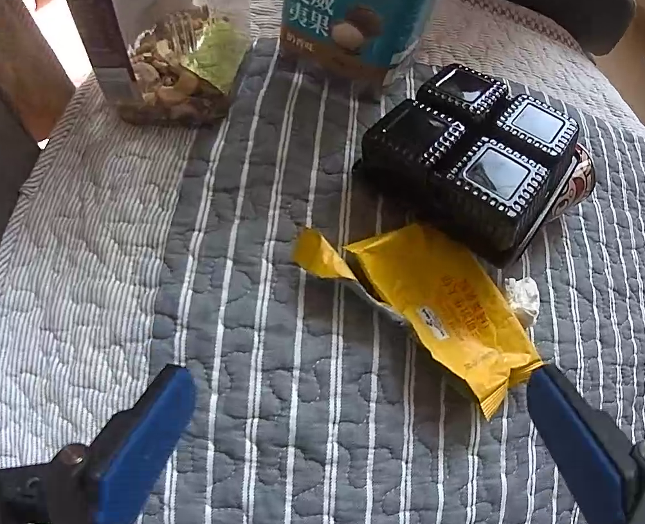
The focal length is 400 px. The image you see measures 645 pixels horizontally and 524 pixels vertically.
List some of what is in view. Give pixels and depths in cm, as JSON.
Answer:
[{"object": "grey striped quilt", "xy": [311, 496], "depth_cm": 18.4}, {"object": "small white paper wad", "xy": [525, 298], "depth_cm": 22.6}, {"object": "black plastic tray", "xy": [474, 175], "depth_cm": 18.9}, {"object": "torn yellow wrapper", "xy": [440, 303], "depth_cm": 21.9}]

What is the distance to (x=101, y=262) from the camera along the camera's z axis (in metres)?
0.211

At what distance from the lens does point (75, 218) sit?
0.215 meters

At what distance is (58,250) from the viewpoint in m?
0.207

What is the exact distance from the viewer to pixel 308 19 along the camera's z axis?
0.733 ft

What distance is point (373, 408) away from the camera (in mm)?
205

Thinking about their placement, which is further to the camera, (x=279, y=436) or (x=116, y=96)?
(x=116, y=96)

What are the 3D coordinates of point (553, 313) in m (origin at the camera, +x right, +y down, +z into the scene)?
(0.158, 0.036, 0.238)

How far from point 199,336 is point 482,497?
190 millimetres

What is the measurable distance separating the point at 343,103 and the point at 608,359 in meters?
0.270

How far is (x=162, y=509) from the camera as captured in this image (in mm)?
171

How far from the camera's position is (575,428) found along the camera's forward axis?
0.242 ft

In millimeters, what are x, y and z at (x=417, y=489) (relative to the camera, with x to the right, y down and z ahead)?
(50, 128, 191)

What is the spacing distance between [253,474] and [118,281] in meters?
0.130

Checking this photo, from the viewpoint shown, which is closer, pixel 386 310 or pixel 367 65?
pixel 386 310

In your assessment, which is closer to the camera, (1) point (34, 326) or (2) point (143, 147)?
(1) point (34, 326)

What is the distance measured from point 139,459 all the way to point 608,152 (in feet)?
1.315

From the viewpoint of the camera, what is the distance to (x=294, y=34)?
24.2cm
